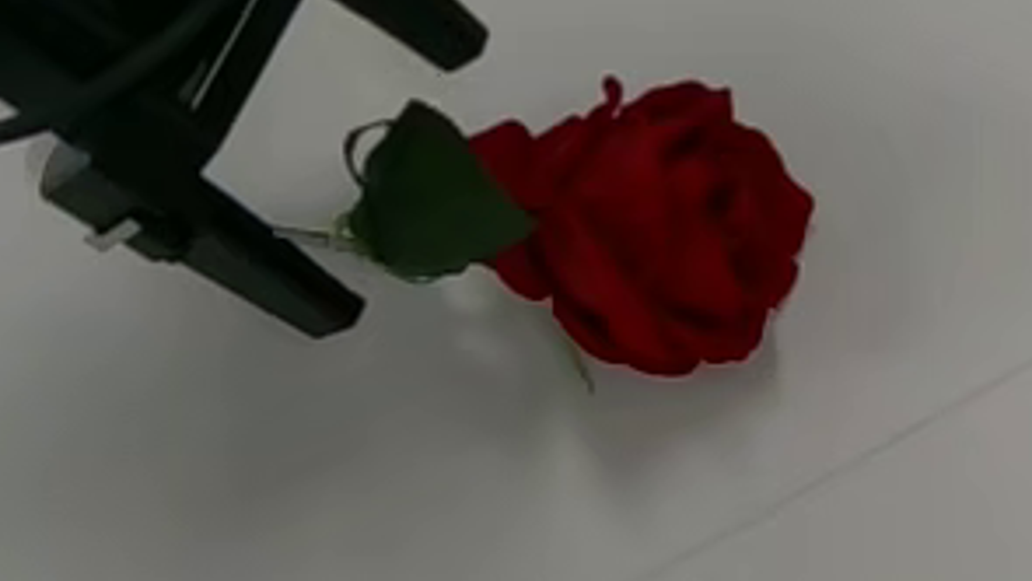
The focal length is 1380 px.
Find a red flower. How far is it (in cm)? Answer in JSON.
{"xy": [666, 229], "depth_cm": 34.1}
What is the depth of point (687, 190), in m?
0.340
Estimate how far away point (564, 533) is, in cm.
38.1
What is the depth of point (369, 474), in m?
0.412
